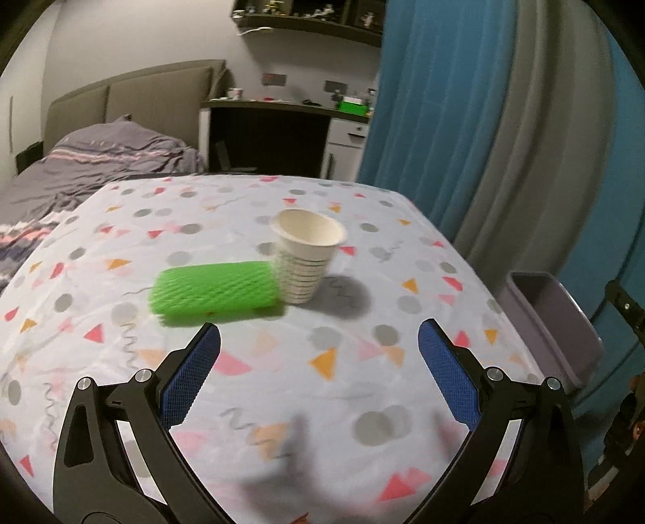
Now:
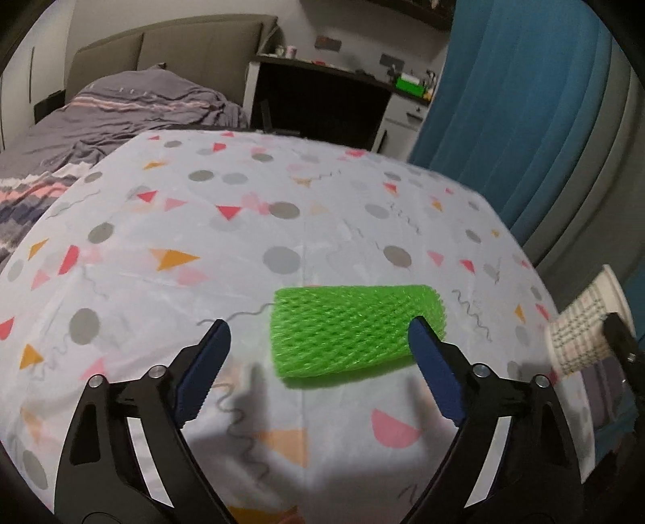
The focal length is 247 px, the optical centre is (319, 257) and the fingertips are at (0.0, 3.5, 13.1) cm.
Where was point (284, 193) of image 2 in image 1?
[194, 217]
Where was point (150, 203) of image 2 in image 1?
[108, 233]
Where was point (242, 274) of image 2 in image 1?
[152, 268]
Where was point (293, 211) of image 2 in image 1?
[196, 228]
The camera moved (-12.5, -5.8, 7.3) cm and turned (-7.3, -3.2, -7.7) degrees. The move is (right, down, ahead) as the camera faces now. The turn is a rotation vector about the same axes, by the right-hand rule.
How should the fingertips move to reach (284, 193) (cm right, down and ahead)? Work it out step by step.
In image 1: (194, 217)
Lens distortion: too large to triangulate
Estimated depth ≈ 27.8 cm
Right of the camera ≈ -4.0 cm
Down from the camera ≈ -7.4 cm
Offset = (right, down, depth) − fingertips = (-4.0, -7.4, 27.8) − (0.0, 3.5, 13.1) = (-4.0, -10.9, 14.7) cm
Would the fingertips close on that exact spot? no
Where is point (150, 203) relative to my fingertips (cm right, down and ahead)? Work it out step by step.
In image 1: (108, 233)
Lens distortion: too large to triangulate
Estimated depth ≈ 21.5 cm
Right of the camera ≈ -18.1 cm
Down from the camera ≈ -5.8 cm
Offset = (right, down, depth) − fingertips = (-18.1, -5.8, 21.5) − (0.0, 3.5, 13.1) = (-18.1, -9.3, 8.4) cm
Would the fingertips close on that exact spot? no
